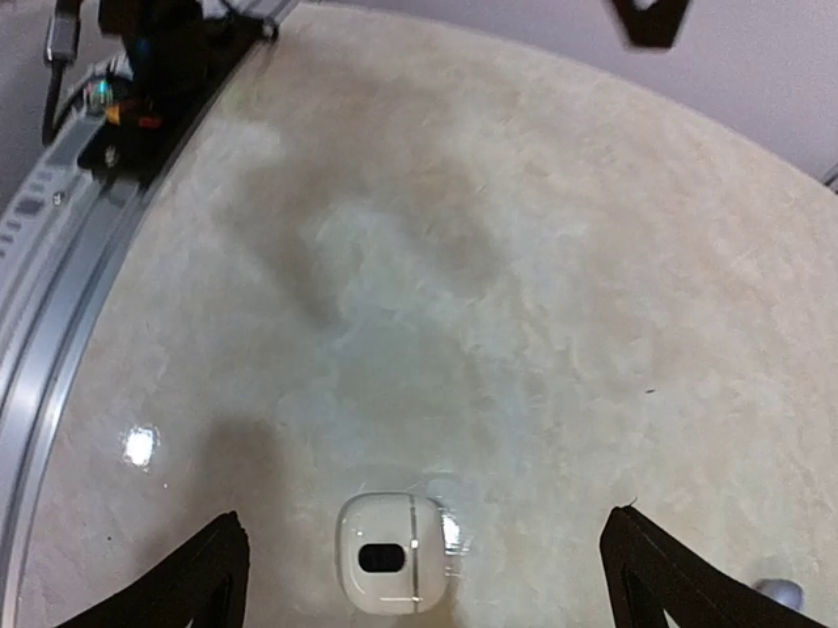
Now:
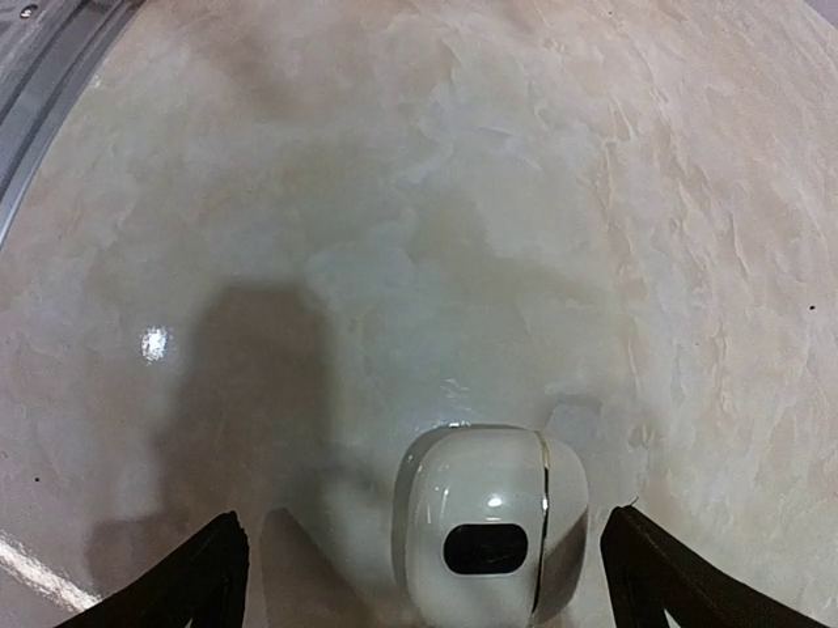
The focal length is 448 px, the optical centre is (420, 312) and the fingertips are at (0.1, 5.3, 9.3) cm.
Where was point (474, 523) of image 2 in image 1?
[373, 543]
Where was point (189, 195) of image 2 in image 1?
[202, 360]
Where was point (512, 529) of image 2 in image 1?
[395, 546]
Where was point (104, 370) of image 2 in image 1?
[153, 469]
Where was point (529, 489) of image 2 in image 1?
[404, 524]
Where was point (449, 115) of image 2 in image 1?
[359, 300]
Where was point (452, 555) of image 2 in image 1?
[363, 561]
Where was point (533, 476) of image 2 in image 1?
[406, 517]
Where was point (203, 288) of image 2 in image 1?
[215, 419]
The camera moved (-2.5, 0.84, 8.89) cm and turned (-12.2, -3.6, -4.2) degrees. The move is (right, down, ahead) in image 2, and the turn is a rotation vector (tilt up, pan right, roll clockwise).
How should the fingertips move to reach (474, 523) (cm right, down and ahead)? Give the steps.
Match in image 1: (373, 543)
Lens distortion: too large to triangulate
Depth ≈ 9.0 cm
Right of the camera ≈ 1.2 cm
Down from the camera ≈ 4.6 cm
From the fingertips = (right, down, depth) - fingertips = (1.2, 4.6, 9.0) - (0.1, 5.3, 9.3) = (1.1, -0.7, -0.3) cm
Between the fingers? yes
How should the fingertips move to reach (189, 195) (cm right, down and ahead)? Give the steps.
Match in image 1: (202, 360)
Lens distortion: too large to triangulate
Depth ≈ 12.2 cm
Right of the camera ≈ -7.1 cm
Down from the camera ≈ -3.6 cm
From the fingertips = (right, down, depth) - fingertips = (-7.1, -3.6, 12.2) - (0.1, 5.3, 9.3) = (-7.2, -8.9, 2.9) cm
Between the fingers? no
